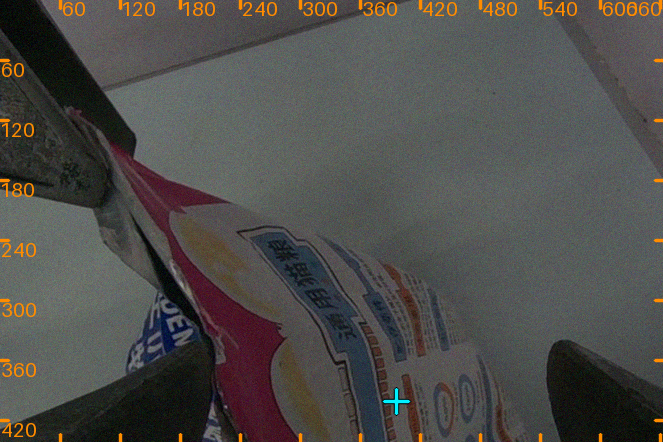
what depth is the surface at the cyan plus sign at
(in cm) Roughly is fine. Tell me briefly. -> Roughly 22 centimeters from the viewpoint.
